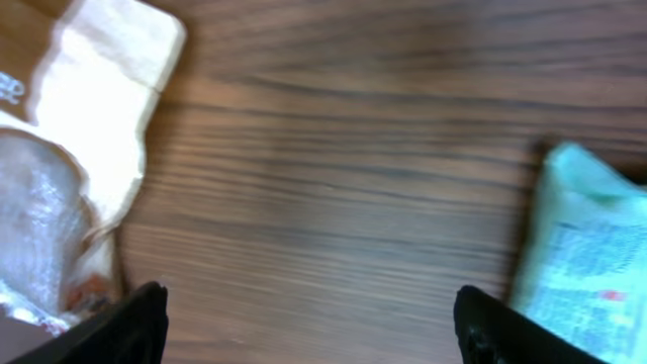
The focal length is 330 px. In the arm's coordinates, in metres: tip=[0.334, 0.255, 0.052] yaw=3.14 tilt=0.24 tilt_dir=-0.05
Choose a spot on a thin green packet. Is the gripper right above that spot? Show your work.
Thin green packet: pixel (580, 282)
Going straight down, the gripper lands at: (352, 205)
Error right in the picture ≈ 0.081 m
Error up in the picture ≈ -0.005 m
Picture right, in the arm's axes = (cos(yaw), sin(yaw)) = (cos(3.14), sin(3.14)) = (-1.000, 0.002)
Picture up, in the arm's axes = (-sin(yaw), cos(yaw)) = (-0.002, -1.000)
Move = error right · picture right + error up · picture up = 0.081 · (-1.000, 0.002) + (-0.005) · (-0.002, -1.000) = (-0.081, 0.005) m
Target = tip + move = (0.334, 0.255) + (-0.081, 0.005) = (0.253, 0.260) m
Distance to move = √((-0.081)² + 0.005²) = 0.081 m
Lined up (within 0.02 m)? 0.081 ≥ 0.02, so no
